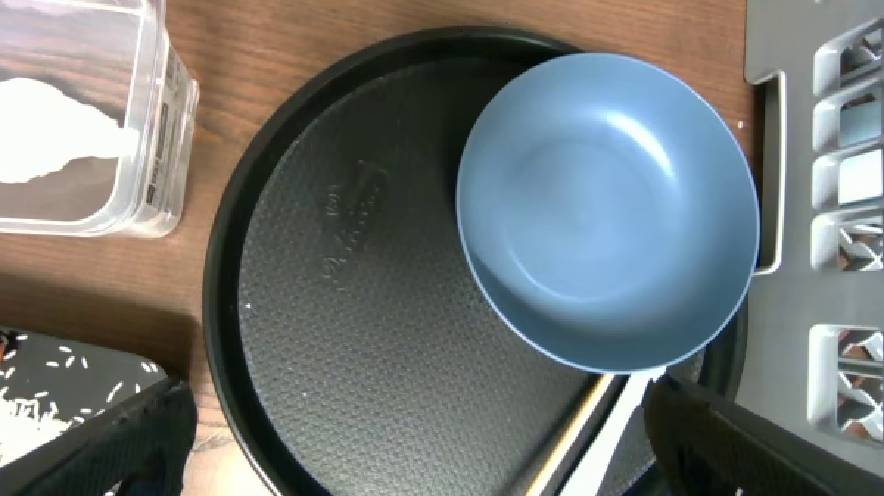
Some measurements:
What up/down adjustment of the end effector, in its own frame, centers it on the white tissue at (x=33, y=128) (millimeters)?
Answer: 5 millimetres up
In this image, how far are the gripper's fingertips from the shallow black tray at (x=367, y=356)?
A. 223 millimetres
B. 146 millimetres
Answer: A
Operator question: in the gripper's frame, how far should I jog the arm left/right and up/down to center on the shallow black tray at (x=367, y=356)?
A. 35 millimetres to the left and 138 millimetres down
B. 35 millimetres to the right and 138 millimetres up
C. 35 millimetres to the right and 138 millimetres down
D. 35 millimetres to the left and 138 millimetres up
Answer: A
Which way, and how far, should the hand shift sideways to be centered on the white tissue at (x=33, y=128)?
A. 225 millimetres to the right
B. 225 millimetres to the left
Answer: B
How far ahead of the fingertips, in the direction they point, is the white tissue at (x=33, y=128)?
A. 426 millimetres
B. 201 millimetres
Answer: B
